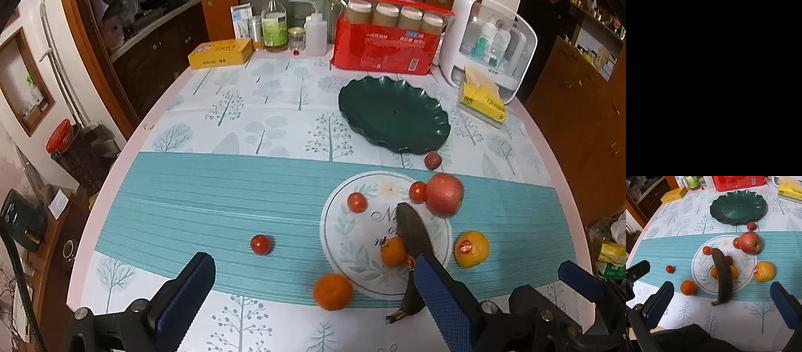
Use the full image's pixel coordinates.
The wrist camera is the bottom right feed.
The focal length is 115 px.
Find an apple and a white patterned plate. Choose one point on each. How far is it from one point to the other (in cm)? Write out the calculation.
Apple: pixel (749, 242), depth ≈ 29.0 cm
White patterned plate: pixel (701, 269), depth ≈ 34.5 cm
Difference in the image plane ≈ 15.8 cm
Depth difference = 34.5 − 29.0 = 5.5 cm
Total distance = √(difference in the image plane² + depth difference²) = √(15.8² + 5.5²) = 16.7 cm
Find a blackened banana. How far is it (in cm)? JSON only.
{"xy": [724, 277], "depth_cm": 25.9}
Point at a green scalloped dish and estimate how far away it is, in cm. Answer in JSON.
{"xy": [738, 209], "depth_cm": 45.7}
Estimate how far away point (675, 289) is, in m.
0.324
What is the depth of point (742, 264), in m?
0.324
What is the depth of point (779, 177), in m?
0.422
